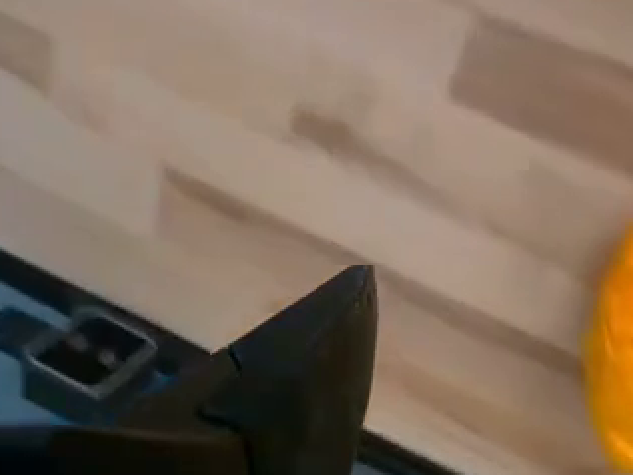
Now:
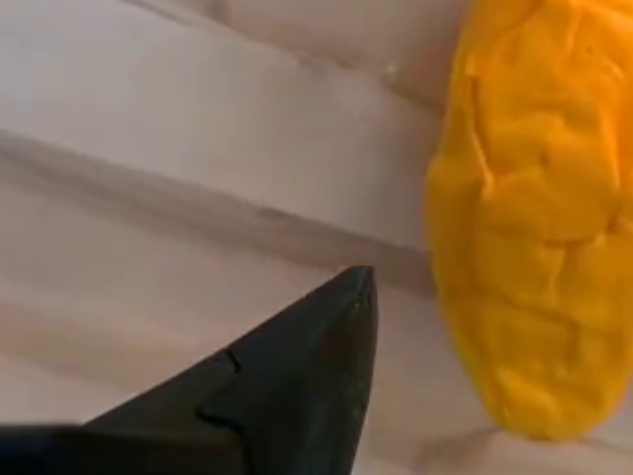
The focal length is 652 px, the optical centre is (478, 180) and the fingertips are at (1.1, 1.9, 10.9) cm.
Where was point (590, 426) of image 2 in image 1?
out of view
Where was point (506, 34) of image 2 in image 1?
[619, 287]
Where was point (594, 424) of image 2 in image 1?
out of view
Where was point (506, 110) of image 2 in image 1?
[615, 318]
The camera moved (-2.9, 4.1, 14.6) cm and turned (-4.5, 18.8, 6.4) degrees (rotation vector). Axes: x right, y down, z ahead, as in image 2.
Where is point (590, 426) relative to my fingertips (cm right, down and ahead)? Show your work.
Match in image 1: out of view, so can't triangulate
Depth by eye ≈ 12.6 cm
Right of the camera = (x - centre x) * depth / focal length = (590 - 478) * 12.6 / 652 = 2.2 cm
Down from the camera = (y - centre y) * depth / focal length = (426 - 180) * 12.6 / 652 = 4.8 cm
From the fingertips = (right, down, depth) - fingertips = (2.2, 4.8, 12.6) - (1.1, 1.9, 10.9) = (1.1, 2.9, 1.7) cm
Is that point where the fingertips would close? no
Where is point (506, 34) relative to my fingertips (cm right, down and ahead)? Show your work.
Match in image 1: (619, 287)
Lens distortion: small
Corrected for the turn = (619, 287) rotated by (4.5, -18.8, -6.4) degrees = (411, 229)
Parallax in y = 229 - 34 = 195 px
Pixels from centre = 229 - 180 = 49 px
Depth = (focal length * move down - pixels from centre * move ahead) / parallax = (652 * 4.1 - 49 * 14.6) / 195 = (2673.2 - 715.4) / 195 = 1957.8 / 195 = 10.0 cm
Right of the camera = (x - centre x) * depth / focal length = (506 - 478) * 10.0 / 652 = 0.4 cm
Down from the camera = (y - centre y) * depth / focal length = (34 - 180) * 10.0 / 652 = -2.2 cm
From the fingertips = (right, down, depth) - fingertips = (0.4, -2.2, 10.0) - (1.1, 1.9, 10.9) = (-0.7, -4.1, -0.9) cm
Is that point where the fingertips would close? no
